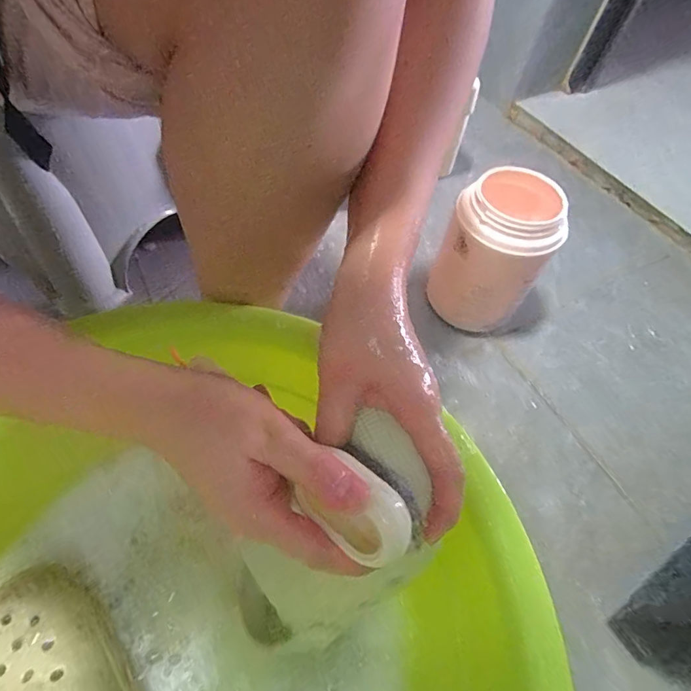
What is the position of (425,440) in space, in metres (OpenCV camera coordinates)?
(0.044, 0.052, 0.237)

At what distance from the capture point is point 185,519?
0.405 m

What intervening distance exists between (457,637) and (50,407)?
30.7 centimetres

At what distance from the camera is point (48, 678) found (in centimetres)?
29.5

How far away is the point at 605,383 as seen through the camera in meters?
0.561

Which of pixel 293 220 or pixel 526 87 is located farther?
pixel 526 87

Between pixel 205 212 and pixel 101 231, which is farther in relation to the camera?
pixel 101 231

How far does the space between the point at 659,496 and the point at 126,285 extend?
70.7 centimetres

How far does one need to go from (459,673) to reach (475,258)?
36.8cm

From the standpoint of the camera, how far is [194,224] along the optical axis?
0.297m

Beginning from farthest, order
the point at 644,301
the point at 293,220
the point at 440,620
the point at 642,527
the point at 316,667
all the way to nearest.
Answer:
1. the point at 644,301
2. the point at 642,527
3. the point at 316,667
4. the point at 440,620
5. the point at 293,220

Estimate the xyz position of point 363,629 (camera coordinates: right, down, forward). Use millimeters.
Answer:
(14, 233, 357)

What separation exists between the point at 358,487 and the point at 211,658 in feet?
0.908

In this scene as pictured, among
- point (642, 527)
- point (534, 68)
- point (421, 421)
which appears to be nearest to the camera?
point (421, 421)

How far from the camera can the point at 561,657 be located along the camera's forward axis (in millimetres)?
249

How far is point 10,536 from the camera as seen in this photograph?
1.150ft

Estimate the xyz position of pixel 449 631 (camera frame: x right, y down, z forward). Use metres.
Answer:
(0.073, 0.204, 0.313)

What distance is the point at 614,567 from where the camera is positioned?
0.443 metres

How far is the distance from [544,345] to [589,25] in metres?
0.641

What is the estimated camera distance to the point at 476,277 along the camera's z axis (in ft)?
1.601

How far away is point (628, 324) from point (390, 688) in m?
0.549

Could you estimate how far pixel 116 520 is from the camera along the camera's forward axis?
1.281ft

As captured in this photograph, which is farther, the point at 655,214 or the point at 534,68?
the point at 534,68
